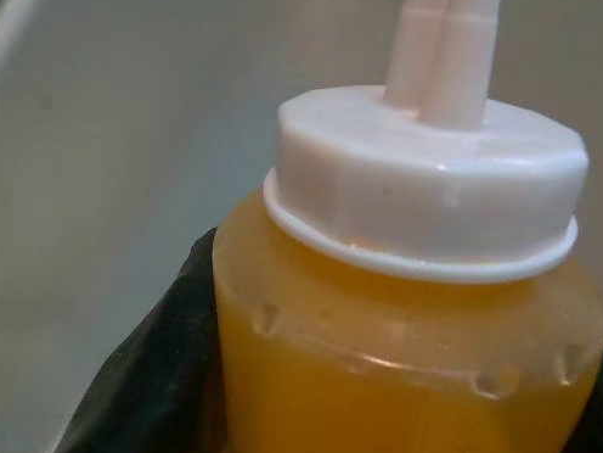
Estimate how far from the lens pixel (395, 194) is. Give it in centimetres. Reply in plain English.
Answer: Pixel (395, 194) is at a depth of 5.2 centimetres.
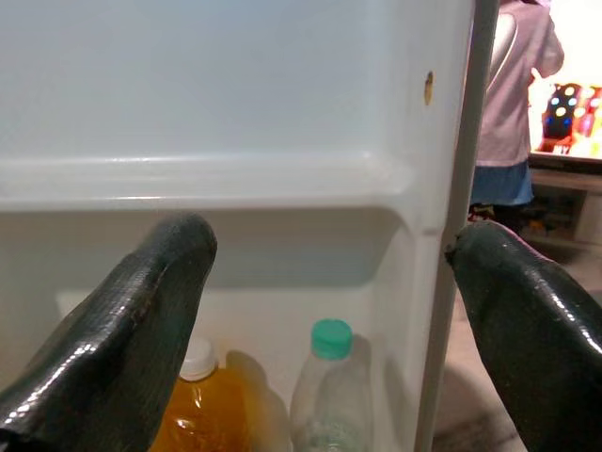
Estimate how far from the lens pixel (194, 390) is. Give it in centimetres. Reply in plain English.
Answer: Pixel (194, 390) is at a depth of 27.2 centimetres.
